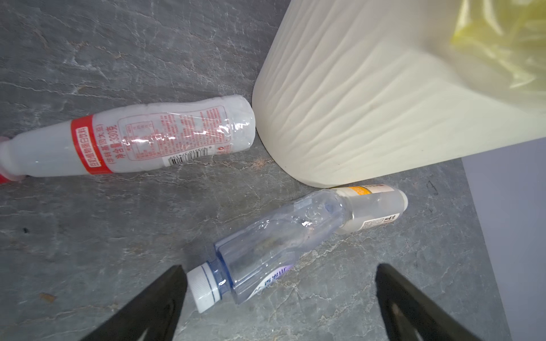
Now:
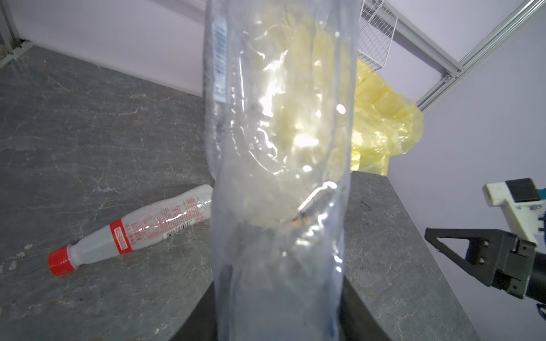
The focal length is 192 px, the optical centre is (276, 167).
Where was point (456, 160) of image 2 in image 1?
out of view
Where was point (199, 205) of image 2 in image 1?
[225, 126]
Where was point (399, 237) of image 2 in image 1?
[462, 235]
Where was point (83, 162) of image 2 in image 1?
[51, 10]
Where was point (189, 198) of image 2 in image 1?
[211, 110]
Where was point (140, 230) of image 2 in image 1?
[121, 142]
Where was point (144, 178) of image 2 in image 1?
[148, 66]
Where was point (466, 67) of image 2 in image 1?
out of view
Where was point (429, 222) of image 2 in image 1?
[502, 227]
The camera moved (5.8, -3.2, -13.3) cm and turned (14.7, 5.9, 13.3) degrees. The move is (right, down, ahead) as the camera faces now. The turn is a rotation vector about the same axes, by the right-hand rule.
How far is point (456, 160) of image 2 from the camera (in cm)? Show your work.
Match in image 1: out of view, so can't triangulate
Depth ≈ 65.3 cm
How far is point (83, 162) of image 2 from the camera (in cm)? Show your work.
Match in image 1: (51, 10)
Lens distortion: small, but non-square pixels can throw off triangulation
Depth ≈ 32.8 cm
